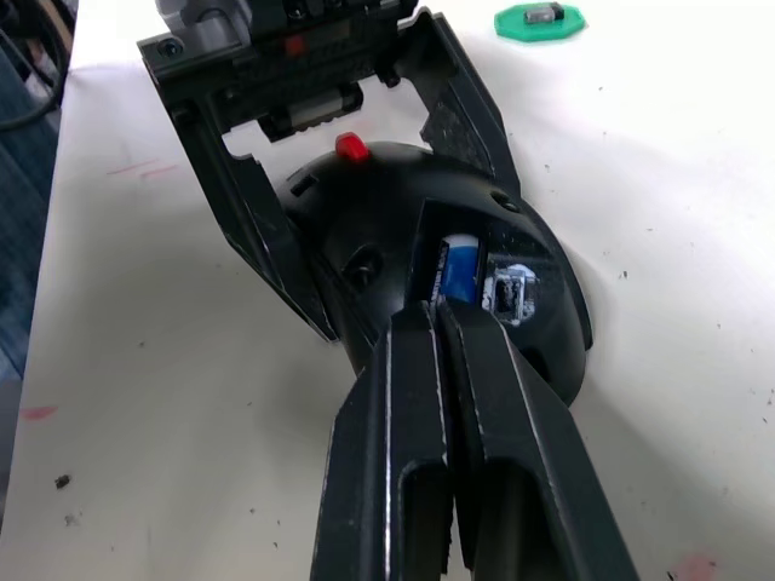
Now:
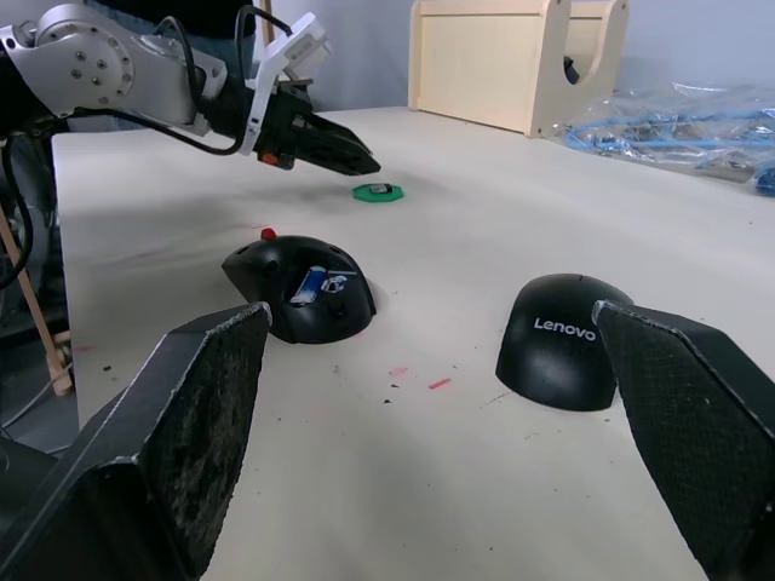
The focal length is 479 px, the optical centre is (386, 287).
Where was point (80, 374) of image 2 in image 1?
[18, 489]
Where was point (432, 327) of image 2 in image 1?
[741, 400]
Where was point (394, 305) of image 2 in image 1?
[622, 317]
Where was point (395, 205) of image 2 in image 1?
[573, 45]
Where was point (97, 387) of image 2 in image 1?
[36, 543]
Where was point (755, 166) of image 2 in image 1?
out of view
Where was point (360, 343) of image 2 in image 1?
hidden
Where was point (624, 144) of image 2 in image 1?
out of view
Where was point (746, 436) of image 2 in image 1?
on the gripper
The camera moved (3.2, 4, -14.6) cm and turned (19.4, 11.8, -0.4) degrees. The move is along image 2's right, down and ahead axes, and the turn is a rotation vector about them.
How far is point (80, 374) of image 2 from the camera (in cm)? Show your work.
In image 1: (18, 489)
Lens distortion: small
Corrected for the turn = (18, 489) rotated by (-19.4, -11.8, 0.4) degrees = (-331, 816)
Disparity in y = 816 − 374 = 442 px
Pixels from centre = 816 − 287 = 529 px
Depth = (focal length × move down − pixels from centre × move ahead) ÷ disparity = (479 × 4 − 529 × (-14.6)) ÷ 442 = (1916 − (-7723.4)) ÷ 442 = 9639.4 ÷ 442 = 21.8 cm
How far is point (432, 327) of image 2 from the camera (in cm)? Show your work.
In image 1: (741, 400)
Lens distortion: small
Corrected for the turn = (741, 400) rotated by (-19.4, -11.8, 0.4) degrees = (642, 568)
Disparity in y = 568 − 327 = 241 px
Pixels from centre = 568 − 287 = 281 px
Depth = (focal length × move down − pixels from centre × move ahead) ÷ disparity = (479 × 4 − 281 × (-14.6)) ÷ 241 = (1916 − (-4102.6)) ÷ 241 = 6018.6 ÷ 241 = 25.0 cm
